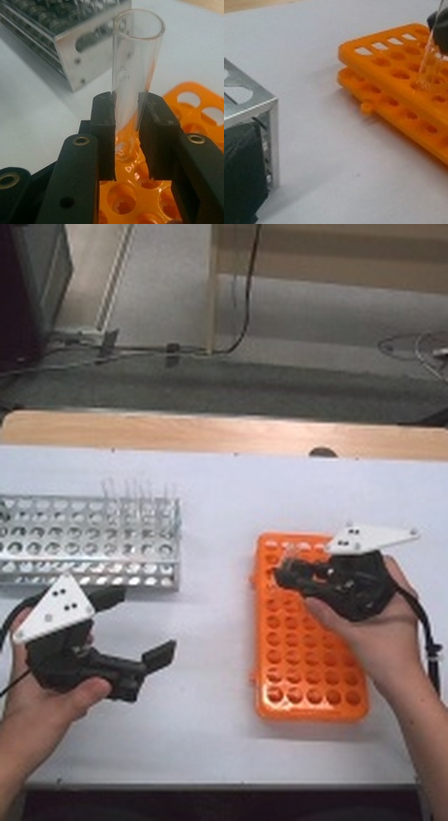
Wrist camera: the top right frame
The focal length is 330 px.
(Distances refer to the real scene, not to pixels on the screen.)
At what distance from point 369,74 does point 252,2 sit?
31.5 centimetres

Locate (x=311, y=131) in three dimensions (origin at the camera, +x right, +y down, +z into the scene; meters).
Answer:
(-0.019, 0.017, 0.284)

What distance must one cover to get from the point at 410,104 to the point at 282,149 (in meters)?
0.105

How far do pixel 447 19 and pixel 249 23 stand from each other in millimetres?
268

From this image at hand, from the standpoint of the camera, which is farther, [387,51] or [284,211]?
[387,51]

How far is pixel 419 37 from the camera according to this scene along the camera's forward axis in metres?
0.342

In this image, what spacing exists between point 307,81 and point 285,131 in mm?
77

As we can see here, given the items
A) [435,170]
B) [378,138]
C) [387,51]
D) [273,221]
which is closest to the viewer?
[273,221]

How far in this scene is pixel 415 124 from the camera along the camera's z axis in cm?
26.8

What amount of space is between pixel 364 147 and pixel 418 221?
0.258 feet

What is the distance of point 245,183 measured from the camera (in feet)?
0.268

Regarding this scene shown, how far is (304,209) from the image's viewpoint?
224 millimetres

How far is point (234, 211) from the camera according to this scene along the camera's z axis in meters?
0.077

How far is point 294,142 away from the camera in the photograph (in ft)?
0.895

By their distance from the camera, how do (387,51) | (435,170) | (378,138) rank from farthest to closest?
(387,51) → (378,138) → (435,170)

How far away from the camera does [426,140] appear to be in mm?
257

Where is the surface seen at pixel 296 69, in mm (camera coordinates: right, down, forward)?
(-39, -44, 356)

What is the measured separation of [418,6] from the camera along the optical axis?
541mm

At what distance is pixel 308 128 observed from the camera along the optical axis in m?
0.287

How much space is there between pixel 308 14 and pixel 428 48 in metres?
0.264

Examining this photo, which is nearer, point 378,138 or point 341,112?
point 378,138

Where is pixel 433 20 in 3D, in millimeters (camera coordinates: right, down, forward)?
(72, -68, 239)

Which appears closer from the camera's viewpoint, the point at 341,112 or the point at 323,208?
the point at 323,208
